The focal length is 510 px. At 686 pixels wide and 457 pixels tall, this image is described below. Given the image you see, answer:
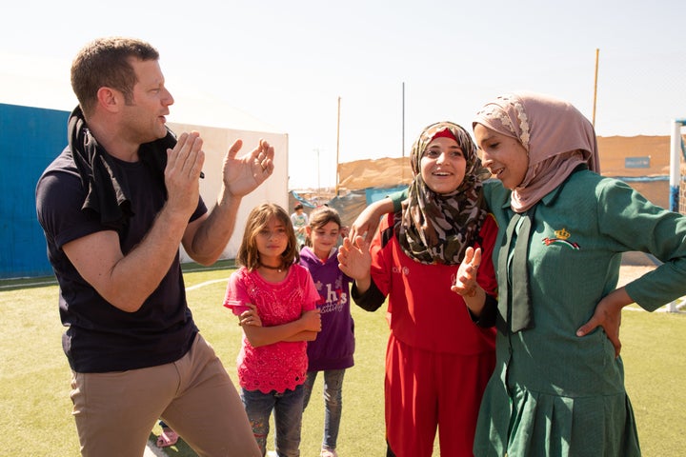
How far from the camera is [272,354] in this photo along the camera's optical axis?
2.76m

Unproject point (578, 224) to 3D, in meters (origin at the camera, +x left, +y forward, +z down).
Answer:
(-0.82, 1.78, -0.01)

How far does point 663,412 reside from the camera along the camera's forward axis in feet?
12.7

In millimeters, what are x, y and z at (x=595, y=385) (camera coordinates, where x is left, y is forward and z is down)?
(-886, 1786, 549)

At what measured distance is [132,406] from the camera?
6.26ft

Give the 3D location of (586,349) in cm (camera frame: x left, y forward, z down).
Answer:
(-85, 179, 43)

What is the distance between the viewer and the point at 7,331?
20.3 feet

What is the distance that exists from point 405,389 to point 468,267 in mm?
744

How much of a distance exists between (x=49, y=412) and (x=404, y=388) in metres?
3.02

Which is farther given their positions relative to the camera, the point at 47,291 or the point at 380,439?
the point at 47,291

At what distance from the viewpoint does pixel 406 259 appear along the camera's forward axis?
2332mm

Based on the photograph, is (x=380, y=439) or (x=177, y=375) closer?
(x=177, y=375)

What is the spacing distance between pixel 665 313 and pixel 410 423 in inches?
250

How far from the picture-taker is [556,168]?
1.94 meters

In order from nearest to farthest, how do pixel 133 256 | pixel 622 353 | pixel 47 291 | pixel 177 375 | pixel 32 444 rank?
pixel 133 256, pixel 177 375, pixel 32 444, pixel 622 353, pixel 47 291

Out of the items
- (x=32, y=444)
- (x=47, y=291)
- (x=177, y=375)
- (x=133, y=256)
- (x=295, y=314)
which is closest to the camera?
(x=133, y=256)

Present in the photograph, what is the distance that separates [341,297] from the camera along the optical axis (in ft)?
11.2

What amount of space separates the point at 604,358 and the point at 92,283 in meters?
1.77

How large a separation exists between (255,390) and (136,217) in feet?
4.19

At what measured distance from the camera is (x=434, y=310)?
2.25m

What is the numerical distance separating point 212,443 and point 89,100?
1437 millimetres

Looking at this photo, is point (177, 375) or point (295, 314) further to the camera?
point (295, 314)

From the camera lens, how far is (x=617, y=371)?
185cm
